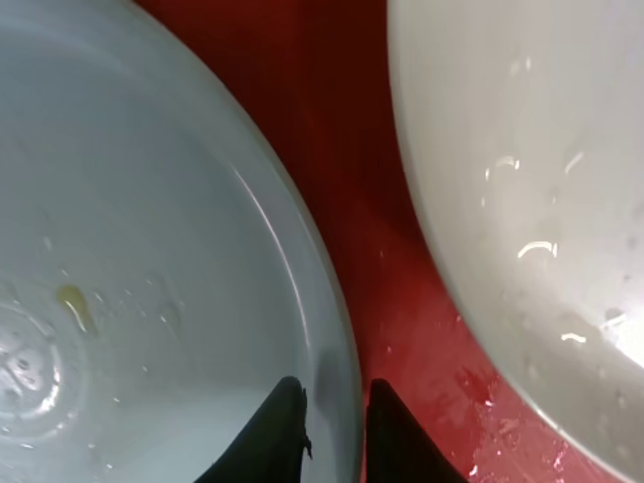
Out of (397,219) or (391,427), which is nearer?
(391,427)

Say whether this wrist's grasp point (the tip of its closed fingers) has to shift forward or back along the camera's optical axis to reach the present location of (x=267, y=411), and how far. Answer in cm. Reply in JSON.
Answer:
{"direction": "back", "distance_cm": 1.9}

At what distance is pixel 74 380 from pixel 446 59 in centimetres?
11.3

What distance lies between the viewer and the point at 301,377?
102mm

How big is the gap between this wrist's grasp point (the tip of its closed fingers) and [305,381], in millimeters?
10

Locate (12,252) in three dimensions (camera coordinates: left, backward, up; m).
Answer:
(0.073, -0.103, -0.003)

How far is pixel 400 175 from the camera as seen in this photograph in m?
0.094

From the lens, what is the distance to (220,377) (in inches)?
4.14

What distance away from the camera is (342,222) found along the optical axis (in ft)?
0.322

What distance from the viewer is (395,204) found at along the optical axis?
0.096 metres

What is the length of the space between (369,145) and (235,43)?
1.43 inches

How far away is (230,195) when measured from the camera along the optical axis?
0.094m

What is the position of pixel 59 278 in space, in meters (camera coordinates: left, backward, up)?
(0.062, -0.103, -0.009)

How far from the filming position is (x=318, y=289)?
0.097 meters

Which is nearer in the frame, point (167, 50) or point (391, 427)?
point (391, 427)

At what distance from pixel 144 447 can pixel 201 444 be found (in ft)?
0.051

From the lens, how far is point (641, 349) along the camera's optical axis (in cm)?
9.0

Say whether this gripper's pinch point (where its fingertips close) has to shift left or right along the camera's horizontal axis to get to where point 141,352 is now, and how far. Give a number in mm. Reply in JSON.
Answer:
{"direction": "left", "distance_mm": 45}

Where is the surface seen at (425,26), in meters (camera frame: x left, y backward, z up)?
(-0.019, -0.077, 0.038)

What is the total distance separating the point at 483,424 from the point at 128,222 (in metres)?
0.095

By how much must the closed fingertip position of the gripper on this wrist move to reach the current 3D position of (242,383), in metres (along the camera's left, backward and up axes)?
(0.021, -0.010, 0.000)

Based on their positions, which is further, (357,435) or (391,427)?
(357,435)

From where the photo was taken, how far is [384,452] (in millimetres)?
67

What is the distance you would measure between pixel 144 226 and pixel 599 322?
101 mm

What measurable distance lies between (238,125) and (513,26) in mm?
56
